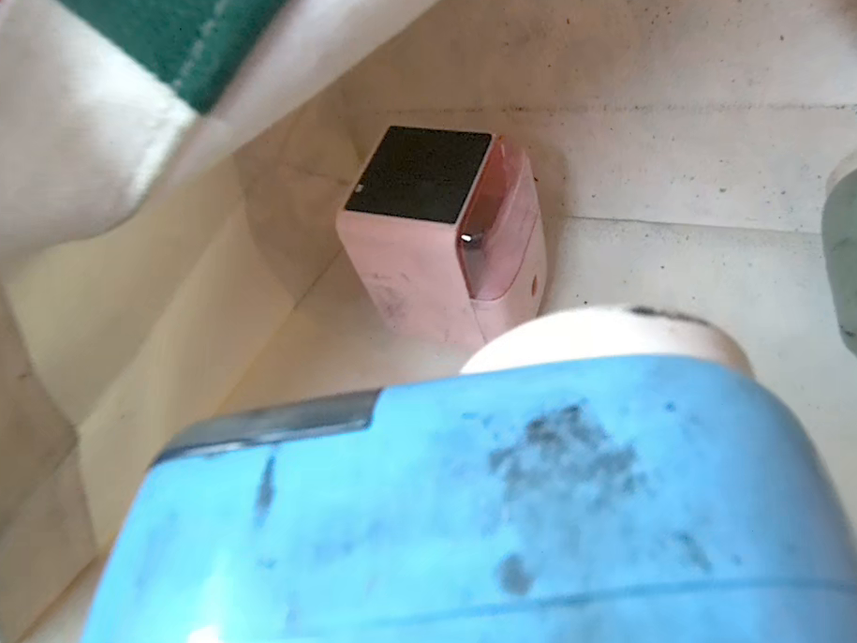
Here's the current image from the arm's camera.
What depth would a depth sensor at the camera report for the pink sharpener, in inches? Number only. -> 8.7
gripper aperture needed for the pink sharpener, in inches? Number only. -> 3.1
